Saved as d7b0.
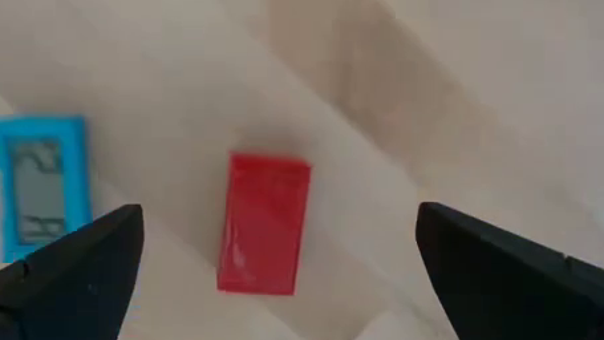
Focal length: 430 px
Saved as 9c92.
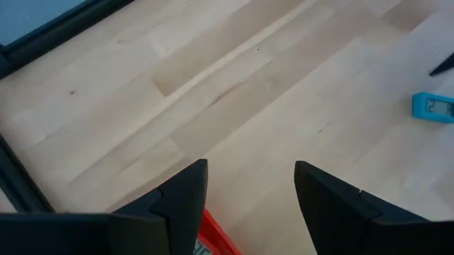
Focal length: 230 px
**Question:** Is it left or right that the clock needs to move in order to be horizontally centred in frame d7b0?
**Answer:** right

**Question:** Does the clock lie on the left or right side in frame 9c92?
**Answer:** right

